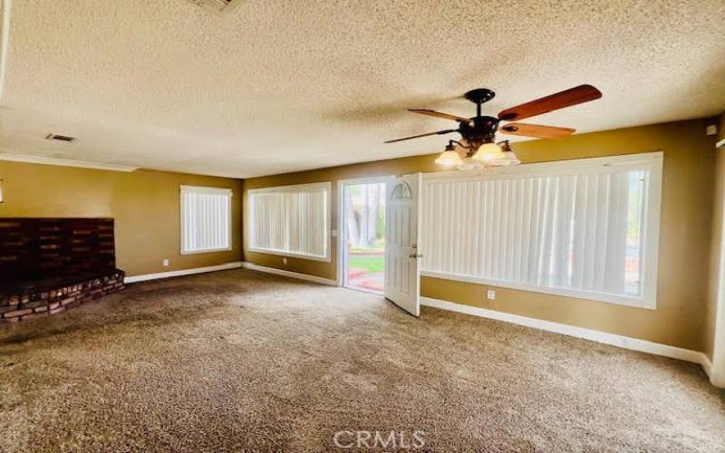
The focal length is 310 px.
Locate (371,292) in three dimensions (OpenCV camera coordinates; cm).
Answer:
(15, 116, 538)

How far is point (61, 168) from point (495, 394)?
707cm

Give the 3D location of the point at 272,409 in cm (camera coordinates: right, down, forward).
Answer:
(-63, 127, 212)

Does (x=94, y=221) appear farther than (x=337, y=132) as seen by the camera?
Yes

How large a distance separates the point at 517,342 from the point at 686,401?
1262 millimetres

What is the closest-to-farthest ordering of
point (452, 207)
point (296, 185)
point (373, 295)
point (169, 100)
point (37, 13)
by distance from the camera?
point (37, 13) < point (169, 100) < point (452, 207) < point (373, 295) < point (296, 185)

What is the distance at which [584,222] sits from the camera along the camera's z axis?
11.1 ft

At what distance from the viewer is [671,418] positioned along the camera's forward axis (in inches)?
83.0

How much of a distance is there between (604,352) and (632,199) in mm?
1592

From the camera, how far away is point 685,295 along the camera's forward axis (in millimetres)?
2922

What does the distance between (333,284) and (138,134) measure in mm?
3819

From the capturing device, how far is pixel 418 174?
165 inches

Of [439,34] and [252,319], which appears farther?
[252,319]

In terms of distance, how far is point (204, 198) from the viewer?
7.04 meters

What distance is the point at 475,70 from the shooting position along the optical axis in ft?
6.31

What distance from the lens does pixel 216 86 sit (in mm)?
2201

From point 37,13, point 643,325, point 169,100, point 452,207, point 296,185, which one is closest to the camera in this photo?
point 37,13

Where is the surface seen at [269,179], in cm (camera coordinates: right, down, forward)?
(-217, -109, 712)

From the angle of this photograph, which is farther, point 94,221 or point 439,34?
point 94,221

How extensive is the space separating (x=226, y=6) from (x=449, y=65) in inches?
49.0

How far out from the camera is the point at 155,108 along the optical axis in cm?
262

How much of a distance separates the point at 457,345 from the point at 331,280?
3.20 m

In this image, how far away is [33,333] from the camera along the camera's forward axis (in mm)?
3400
